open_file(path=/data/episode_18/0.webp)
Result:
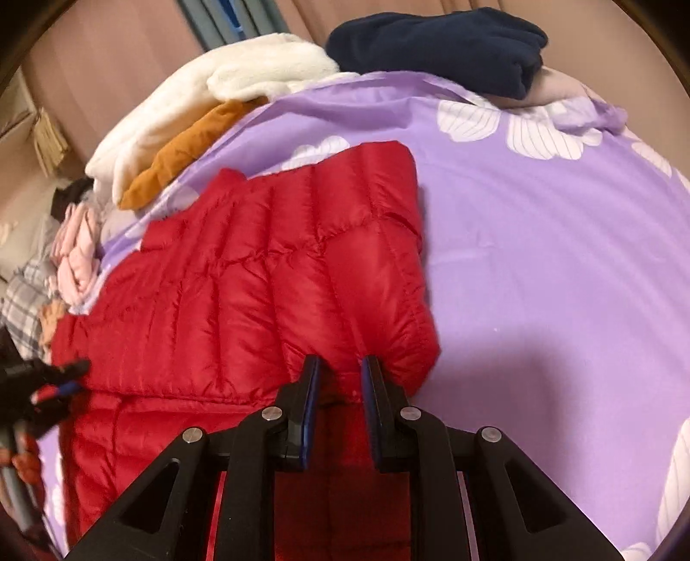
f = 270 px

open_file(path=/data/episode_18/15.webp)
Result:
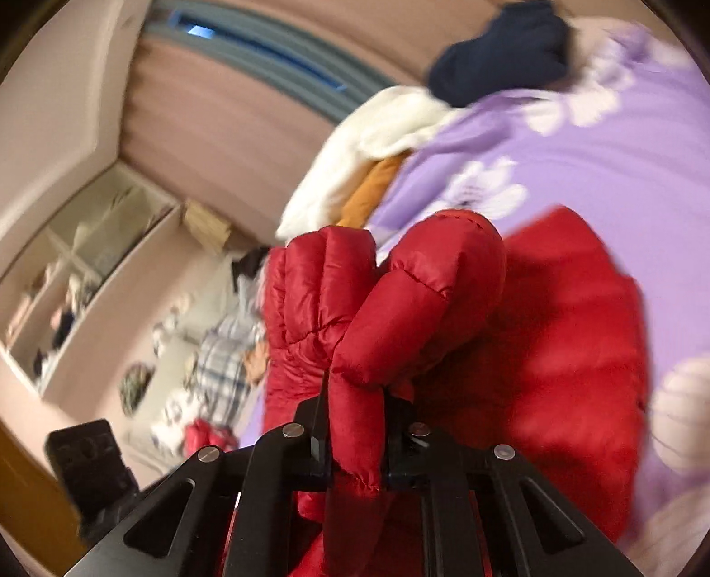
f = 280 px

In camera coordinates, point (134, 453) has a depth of 76 centimeters.
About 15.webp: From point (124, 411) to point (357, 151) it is 141 centimeters.
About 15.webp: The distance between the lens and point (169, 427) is 77 centimeters.
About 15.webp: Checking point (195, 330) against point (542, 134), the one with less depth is point (542, 134).
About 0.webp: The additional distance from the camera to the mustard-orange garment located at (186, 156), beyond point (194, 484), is 25 centimeters.
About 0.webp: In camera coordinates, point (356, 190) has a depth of 13 centimeters.
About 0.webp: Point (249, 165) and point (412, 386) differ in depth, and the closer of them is point (412, 386).
